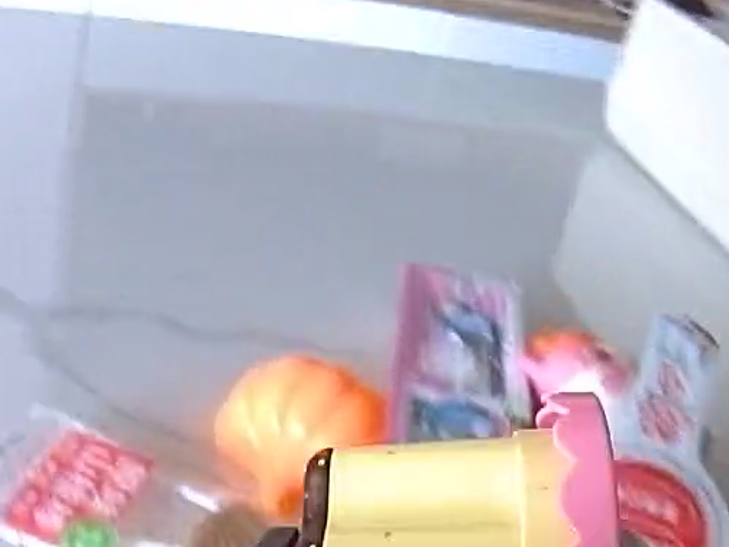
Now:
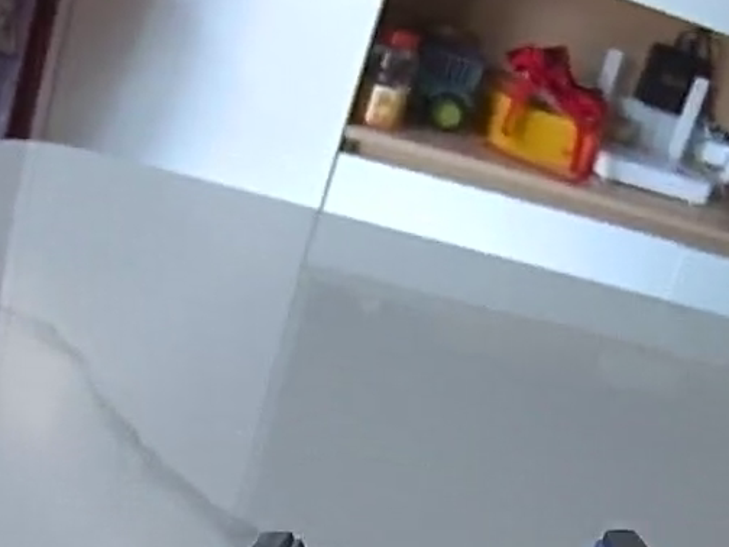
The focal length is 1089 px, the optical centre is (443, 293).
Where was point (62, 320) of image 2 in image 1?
out of view
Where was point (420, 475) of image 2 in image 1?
[154, 225]
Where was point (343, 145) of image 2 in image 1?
out of view
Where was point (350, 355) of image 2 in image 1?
[87, 131]
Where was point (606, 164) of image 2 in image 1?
out of view
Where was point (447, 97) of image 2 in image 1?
out of view
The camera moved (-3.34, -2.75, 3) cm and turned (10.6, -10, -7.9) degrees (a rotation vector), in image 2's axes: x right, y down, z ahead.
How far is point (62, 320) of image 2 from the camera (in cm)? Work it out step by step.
Match in image 1: out of view, so can't triangulate
Estimated depth ~ 44.7 cm
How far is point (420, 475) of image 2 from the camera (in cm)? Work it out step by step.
Match in image 1: (154, 225)
Lens distortion: too large to triangulate
Estimated depth ~ 42.5 cm
